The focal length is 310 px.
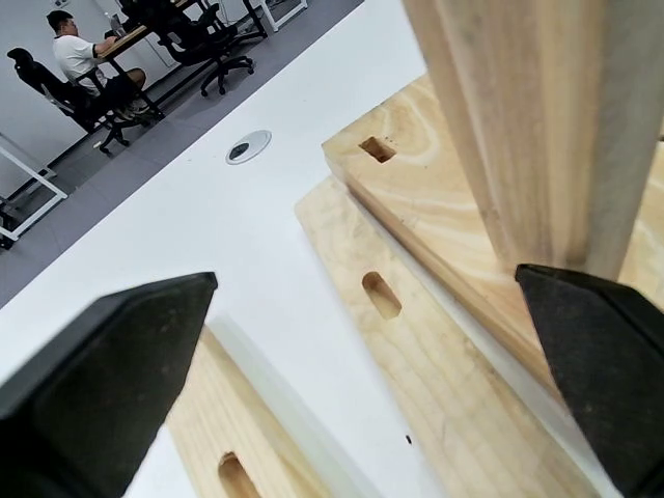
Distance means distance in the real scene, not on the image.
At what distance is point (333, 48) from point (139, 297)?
530 mm

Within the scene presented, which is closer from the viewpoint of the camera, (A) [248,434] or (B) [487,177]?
(B) [487,177]

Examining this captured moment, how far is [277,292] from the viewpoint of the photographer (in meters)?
0.227

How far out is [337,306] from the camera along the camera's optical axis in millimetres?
201

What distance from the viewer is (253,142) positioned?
1.275 ft

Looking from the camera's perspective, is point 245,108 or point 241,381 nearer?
point 241,381

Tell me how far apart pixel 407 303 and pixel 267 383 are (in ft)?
0.320

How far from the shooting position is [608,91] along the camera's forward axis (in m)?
0.062

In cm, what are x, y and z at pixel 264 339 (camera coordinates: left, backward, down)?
(5.6, -20.6, 4.9)

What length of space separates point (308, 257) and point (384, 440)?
5.30 inches

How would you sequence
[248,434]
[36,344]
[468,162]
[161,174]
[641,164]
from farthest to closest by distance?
[161,174]
[36,344]
[248,434]
[468,162]
[641,164]

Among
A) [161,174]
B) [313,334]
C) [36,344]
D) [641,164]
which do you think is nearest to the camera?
[641,164]

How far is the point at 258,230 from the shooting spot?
0.281 m

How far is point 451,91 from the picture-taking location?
0.290 ft

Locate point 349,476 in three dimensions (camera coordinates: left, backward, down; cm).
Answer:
(0.0, -14.1, 9.5)

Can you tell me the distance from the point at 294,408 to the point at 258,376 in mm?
34

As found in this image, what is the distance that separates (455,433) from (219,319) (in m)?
0.178

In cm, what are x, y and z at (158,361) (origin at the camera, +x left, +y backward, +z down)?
(4.0, -6.5, 2.0)

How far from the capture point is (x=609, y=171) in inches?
2.96

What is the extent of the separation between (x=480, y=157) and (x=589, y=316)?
0.055 meters

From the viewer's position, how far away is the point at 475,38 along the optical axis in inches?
2.73

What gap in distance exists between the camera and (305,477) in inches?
5.20

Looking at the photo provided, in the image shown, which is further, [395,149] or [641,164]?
[395,149]
